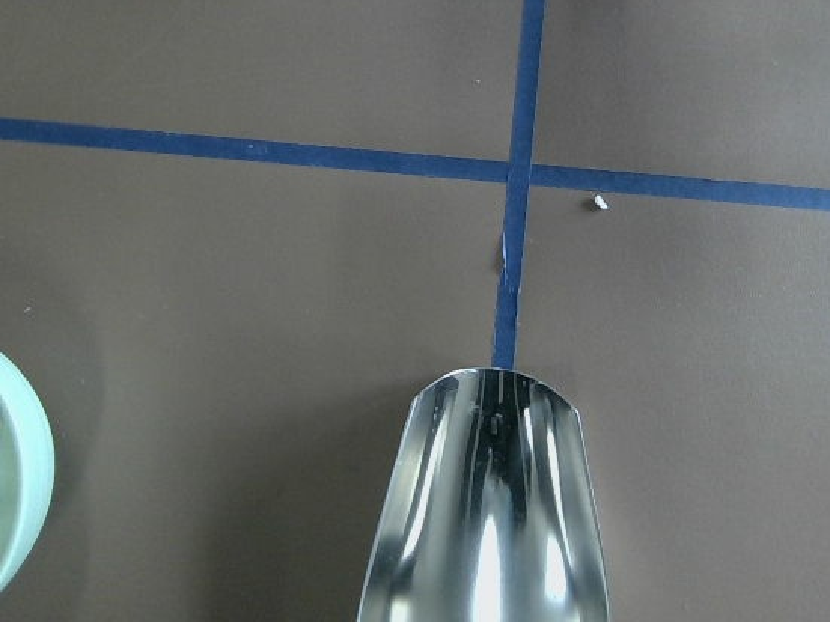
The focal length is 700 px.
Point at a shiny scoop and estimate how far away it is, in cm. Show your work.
Position in the image: (487, 538)
Opposite edges: (387, 495), (592, 495)
Apparent size = 592 - 387 = 205 px
True size ≈ 8.6 cm
Depth = focal length × true size / apparent size = 700 × 8.6 / 205 = 29.4 cm
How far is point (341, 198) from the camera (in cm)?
31.8
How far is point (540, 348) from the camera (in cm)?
31.4
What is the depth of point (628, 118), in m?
0.32
